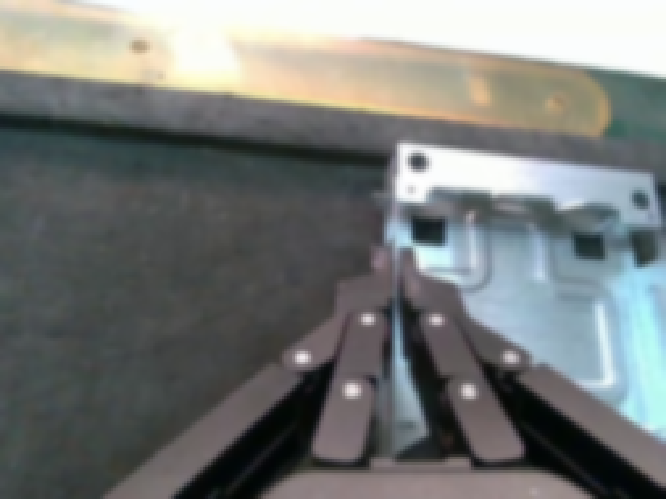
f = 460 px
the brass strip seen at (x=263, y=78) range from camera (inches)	8.5
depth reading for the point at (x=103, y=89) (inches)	7.9
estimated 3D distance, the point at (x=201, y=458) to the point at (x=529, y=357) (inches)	2.7
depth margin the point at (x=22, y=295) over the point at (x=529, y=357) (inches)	3.0
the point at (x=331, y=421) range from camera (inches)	3.2
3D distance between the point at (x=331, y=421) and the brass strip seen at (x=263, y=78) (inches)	7.0
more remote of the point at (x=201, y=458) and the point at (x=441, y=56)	point at (x=441, y=56)
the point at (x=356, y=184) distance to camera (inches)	7.9
